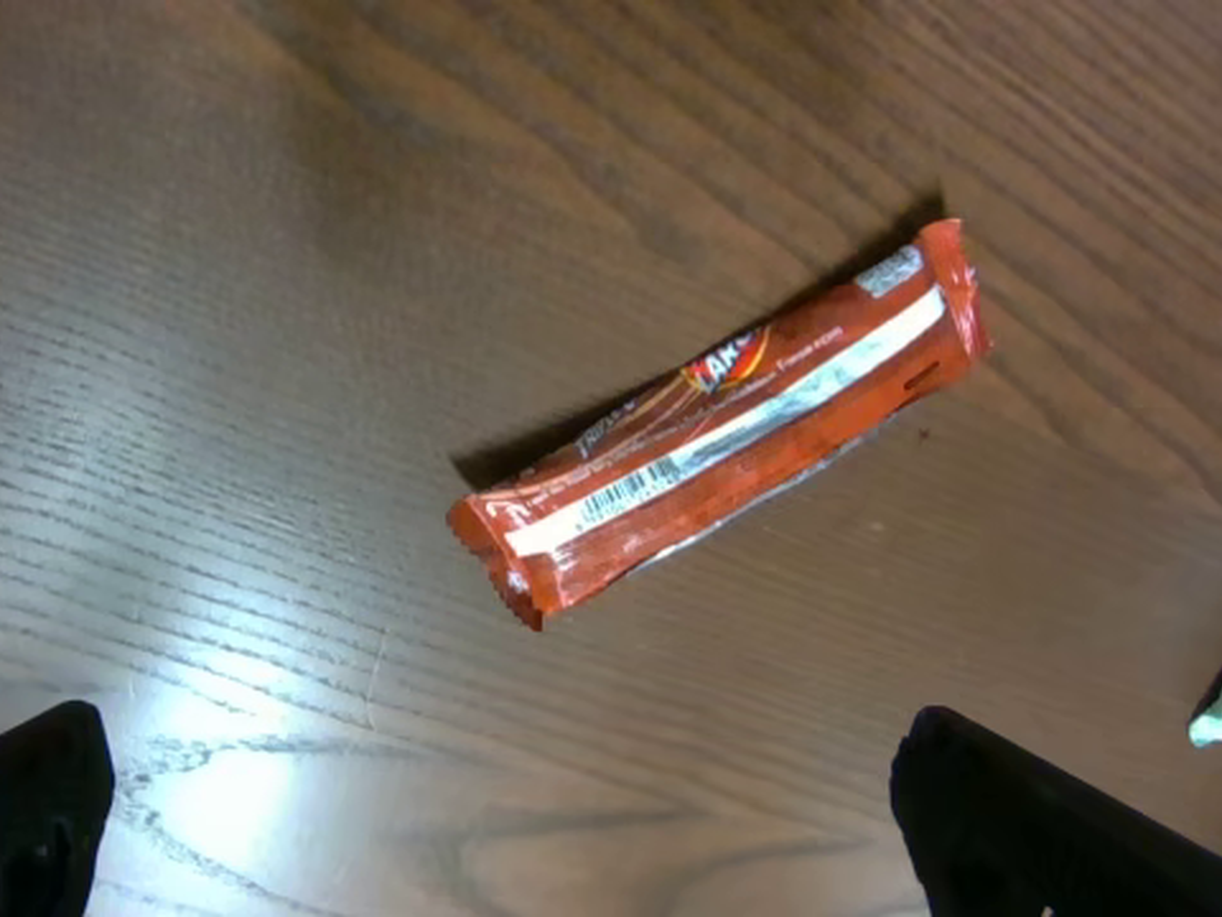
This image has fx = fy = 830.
**Question:** Give me the range from the camera to the orange-red bar wrapper at (749, 419). Give it in meters. Just the number.
**Answer:** 0.244

**Question:** How broad is the orange-red bar wrapper at (749, 419) in meters? Just the number.
**Answer:** 0.047

**Question:** wondering how long the orange-red bar wrapper at (749, 419) is
Give it in meters. Just the number.
**Answer:** 0.172

